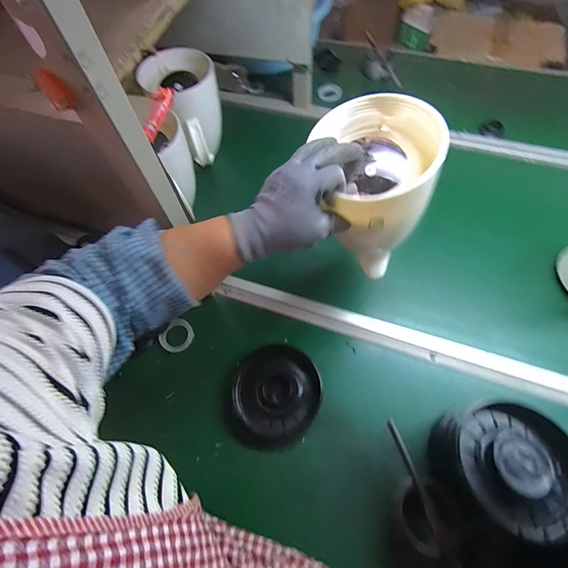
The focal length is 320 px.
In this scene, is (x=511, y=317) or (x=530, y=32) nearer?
(x=511, y=317)

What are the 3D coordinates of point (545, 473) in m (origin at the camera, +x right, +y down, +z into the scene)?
(0.295, 0.214, 0.359)

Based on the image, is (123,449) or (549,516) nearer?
(123,449)

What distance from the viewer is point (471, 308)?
1.974 ft

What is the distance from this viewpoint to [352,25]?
2027mm

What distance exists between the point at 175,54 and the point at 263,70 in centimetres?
31.3

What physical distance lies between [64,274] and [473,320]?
63.7 cm

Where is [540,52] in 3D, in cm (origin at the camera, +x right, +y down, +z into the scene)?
(86.5, -78.3, 107.6)

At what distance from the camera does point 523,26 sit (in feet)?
3.564

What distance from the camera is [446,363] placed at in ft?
1.715

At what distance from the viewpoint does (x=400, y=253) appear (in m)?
0.632

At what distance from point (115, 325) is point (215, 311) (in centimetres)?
32.5

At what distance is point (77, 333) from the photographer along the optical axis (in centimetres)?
26.2

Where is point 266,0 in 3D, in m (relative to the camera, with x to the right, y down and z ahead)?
(-0.033, -0.552, 0.620)

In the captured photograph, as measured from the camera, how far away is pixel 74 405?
0.231 m

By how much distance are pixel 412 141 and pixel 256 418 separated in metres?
0.441

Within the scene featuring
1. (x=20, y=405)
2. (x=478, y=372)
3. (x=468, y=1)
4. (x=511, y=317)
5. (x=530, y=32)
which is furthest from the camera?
(x=468, y=1)

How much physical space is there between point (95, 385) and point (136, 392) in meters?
0.315

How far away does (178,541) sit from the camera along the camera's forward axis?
24.9cm

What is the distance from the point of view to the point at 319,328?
22.50 inches

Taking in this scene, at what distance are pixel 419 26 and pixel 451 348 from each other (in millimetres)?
2410

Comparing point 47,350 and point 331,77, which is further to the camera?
point 331,77

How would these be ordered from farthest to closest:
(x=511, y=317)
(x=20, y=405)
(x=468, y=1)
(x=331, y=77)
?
1. (x=468, y=1)
2. (x=331, y=77)
3. (x=511, y=317)
4. (x=20, y=405)
